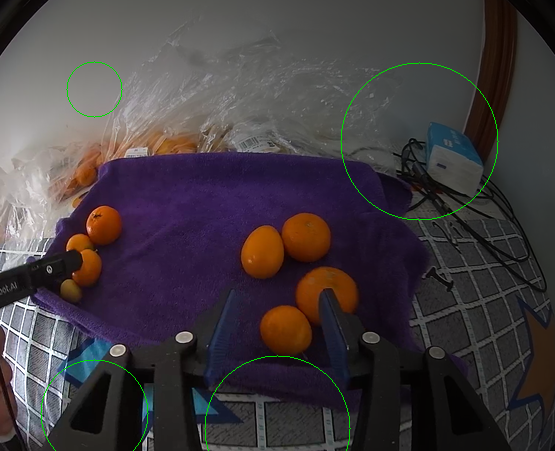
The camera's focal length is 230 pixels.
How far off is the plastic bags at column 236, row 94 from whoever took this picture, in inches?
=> 11.1 in
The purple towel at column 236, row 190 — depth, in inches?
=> 9.6 in
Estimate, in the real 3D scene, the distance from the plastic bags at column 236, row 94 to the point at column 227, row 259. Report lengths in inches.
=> 9.3 in
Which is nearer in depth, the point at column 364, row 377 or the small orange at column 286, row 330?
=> The point at column 364, row 377
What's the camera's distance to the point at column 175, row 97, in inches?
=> 10.9 in
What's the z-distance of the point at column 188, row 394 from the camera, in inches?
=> 2.0 in
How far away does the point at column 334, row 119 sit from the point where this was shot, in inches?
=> 11.5 in
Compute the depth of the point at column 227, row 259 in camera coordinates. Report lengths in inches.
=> 7.3 in
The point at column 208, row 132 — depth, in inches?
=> 11.3 in
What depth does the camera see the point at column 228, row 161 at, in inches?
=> 9.5 in
